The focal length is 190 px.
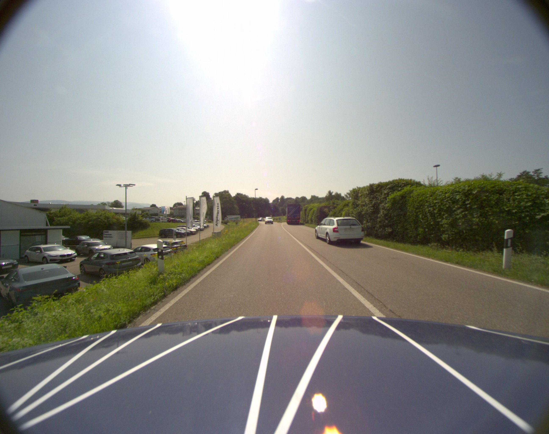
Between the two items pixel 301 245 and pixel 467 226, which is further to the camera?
pixel 301 245

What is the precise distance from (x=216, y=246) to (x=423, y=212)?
9.76m

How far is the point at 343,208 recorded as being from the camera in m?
19.1

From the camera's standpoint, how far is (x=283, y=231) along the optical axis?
71.8 ft

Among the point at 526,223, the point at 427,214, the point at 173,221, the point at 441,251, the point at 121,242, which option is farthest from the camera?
the point at 173,221

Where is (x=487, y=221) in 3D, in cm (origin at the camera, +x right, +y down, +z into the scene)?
(678, 9, 619)

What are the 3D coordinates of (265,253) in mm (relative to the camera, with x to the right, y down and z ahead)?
(-475, 1612, 9028)

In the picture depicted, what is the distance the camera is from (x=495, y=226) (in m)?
5.93

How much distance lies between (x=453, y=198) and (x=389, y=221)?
11.0 feet

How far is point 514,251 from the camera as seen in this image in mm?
5685

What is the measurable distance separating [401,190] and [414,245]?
2913mm

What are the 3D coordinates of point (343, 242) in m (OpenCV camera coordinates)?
(3.09, 1.06, 8.77)

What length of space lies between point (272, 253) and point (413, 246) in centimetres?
653

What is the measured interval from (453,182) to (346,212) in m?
8.75

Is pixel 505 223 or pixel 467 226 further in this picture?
pixel 467 226

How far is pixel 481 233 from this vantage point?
20.5ft

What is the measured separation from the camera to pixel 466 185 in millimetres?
7536

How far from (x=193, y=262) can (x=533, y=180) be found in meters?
99.9

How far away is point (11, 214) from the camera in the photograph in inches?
837

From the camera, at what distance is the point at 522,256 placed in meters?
5.75

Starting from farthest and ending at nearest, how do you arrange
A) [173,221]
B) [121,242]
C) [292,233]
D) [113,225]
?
1. [173,221]
2. [113,225]
3. [121,242]
4. [292,233]

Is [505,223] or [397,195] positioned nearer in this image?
[505,223]

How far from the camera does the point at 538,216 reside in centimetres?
537
